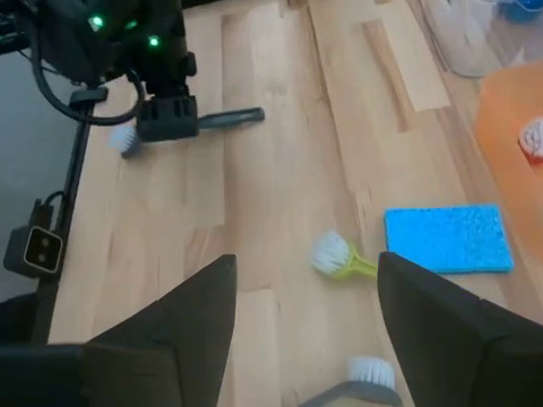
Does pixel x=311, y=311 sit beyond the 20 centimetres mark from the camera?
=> Yes
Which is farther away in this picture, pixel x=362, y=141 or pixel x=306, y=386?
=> Pixel x=362, y=141
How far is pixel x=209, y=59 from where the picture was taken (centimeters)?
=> 54.0 centimetres
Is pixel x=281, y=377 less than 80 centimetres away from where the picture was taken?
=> Yes
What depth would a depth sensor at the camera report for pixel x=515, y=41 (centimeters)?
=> 44.6 centimetres
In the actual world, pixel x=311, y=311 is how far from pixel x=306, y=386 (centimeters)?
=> 6.4 centimetres
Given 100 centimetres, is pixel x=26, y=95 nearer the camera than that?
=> No
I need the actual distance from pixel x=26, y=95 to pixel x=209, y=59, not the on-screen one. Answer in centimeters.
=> 197.2 centimetres
